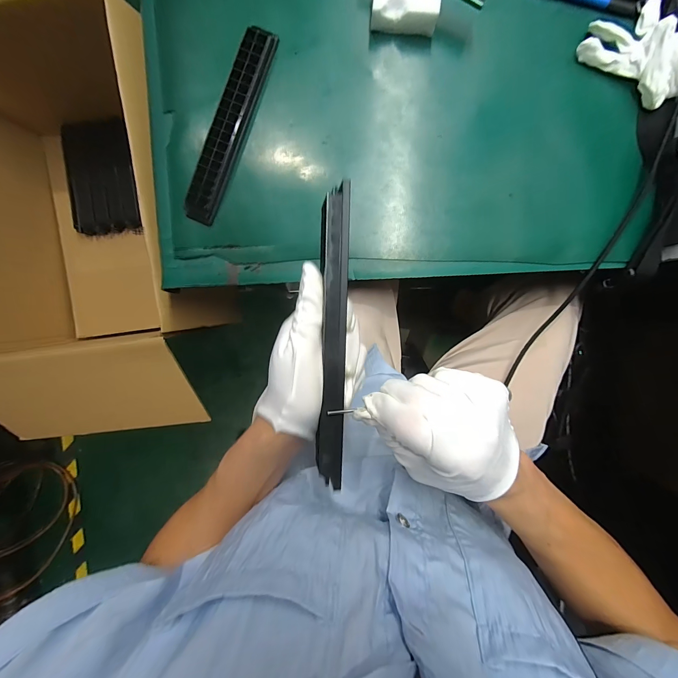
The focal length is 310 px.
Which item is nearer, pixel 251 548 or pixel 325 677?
pixel 325 677

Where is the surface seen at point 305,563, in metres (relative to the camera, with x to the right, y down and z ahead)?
(-0.019, 0.131, 0.183)

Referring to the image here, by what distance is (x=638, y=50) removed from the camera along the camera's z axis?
0.327 meters

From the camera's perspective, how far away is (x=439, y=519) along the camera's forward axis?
10.39 inches

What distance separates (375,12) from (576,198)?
1.020 feet

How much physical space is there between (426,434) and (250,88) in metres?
0.414

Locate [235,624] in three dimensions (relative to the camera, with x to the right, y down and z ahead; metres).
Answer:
(-0.052, 0.143, 0.158)

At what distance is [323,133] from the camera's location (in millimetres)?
393

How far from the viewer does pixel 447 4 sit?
347 mm

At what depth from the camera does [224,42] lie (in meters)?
0.373

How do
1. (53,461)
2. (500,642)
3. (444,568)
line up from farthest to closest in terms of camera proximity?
1. (53,461)
2. (444,568)
3. (500,642)

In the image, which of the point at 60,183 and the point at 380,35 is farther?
the point at 60,183

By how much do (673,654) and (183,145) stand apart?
621 mm

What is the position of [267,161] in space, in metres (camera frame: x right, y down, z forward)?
(-0.089, -0.220, 0.390)

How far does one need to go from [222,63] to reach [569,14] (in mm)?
392

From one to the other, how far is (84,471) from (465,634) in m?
1.606

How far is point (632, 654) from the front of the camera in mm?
212

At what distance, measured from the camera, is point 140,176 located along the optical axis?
45.3 cm

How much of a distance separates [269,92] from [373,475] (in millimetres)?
451

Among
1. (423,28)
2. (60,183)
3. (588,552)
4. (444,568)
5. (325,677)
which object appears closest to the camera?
(325,677)

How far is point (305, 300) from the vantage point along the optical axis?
23.1 centimetres

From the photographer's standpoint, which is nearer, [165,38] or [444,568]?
[444,568]

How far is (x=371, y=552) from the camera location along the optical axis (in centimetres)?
20.0
